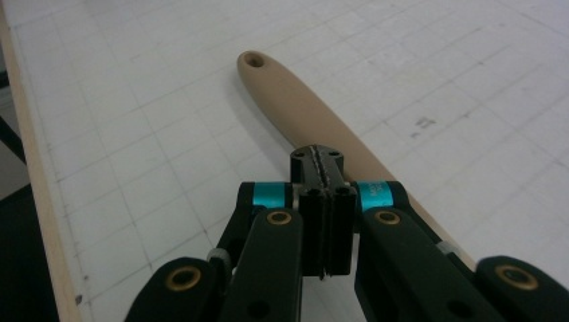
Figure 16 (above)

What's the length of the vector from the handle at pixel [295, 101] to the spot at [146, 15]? Just about 13.6 centimetres.
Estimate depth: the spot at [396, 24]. 17.8 centimetres from the camera.
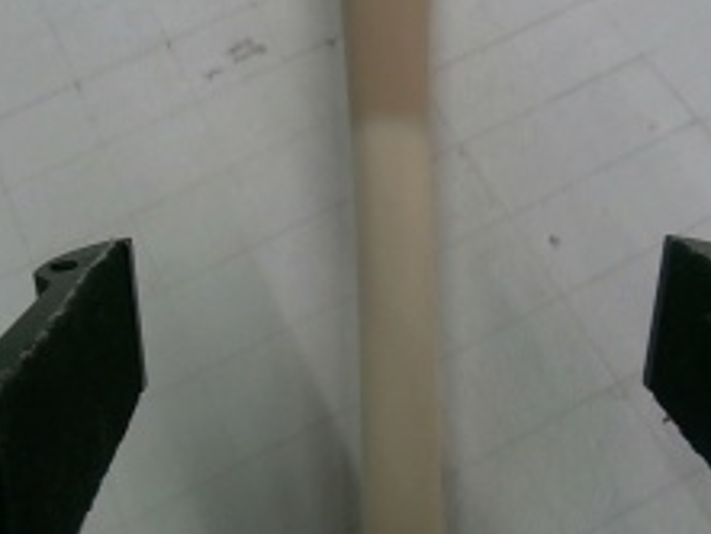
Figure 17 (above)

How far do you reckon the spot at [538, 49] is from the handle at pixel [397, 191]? roughly 4.9 centimetres
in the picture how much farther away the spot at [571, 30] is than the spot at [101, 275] Close to 7.6 centimetres.
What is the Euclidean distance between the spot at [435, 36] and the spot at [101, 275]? Best guess: 10.7 centimetres.
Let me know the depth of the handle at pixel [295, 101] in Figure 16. Looks like 13.2 centimetres.
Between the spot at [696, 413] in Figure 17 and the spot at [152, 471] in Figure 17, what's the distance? Estimated: 9.4 centimetres.
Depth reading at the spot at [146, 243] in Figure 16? Approximately 11.7 centimetres.
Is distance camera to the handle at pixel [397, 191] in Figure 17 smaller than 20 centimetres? Yep.
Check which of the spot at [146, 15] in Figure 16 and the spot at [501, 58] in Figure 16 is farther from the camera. The spot at [146, 15] in Figure 16 is more distant.
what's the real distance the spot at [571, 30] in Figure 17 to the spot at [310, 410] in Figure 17 Somewhere around 10.5 centimetres.
